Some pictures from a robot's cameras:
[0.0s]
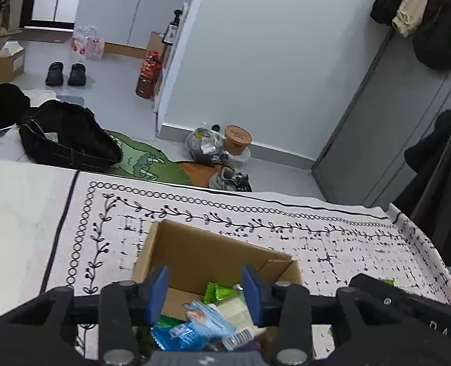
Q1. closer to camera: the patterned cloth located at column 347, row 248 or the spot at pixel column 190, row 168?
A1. The patterned cloth located at column 347, row 248.

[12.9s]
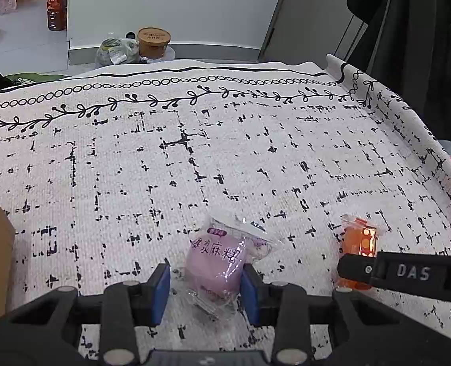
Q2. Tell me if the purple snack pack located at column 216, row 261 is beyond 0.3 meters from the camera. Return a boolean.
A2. False

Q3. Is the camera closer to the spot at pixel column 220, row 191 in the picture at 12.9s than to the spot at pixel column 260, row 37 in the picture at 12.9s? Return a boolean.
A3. True

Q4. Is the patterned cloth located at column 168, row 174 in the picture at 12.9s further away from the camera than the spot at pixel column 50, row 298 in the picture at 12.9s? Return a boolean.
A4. True

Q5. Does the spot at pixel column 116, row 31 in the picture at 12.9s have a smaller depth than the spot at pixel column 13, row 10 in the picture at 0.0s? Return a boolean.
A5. True

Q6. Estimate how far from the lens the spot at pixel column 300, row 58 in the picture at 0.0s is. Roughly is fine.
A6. 1.3 meters.

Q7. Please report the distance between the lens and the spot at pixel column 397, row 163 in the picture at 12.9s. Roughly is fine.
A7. 0.3 meters.

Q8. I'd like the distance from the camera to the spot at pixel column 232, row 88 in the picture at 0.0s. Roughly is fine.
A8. 1.3 meters.

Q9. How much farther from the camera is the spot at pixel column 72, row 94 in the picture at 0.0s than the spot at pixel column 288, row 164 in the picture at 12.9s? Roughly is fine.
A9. 1.2 meters.

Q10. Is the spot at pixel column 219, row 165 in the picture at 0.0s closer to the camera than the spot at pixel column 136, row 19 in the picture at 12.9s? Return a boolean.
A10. False

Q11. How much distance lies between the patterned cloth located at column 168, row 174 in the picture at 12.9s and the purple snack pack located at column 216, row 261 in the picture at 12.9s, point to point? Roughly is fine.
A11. 0.1 meters.

